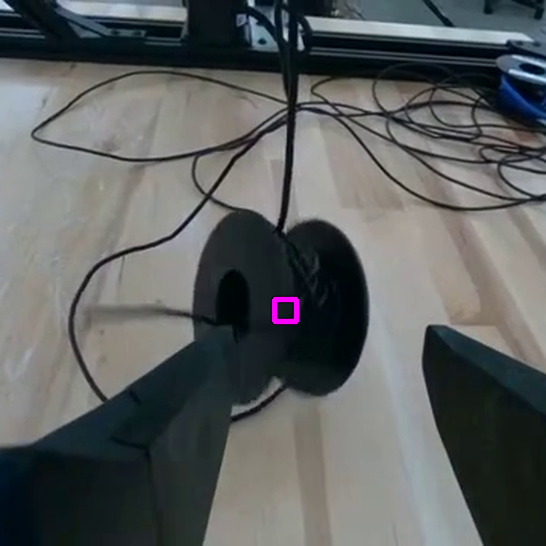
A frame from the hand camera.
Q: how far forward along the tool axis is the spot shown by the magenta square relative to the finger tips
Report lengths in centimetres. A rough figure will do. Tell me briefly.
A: Close to 5 cm.
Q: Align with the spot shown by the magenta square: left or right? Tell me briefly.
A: Left, judging by the image.
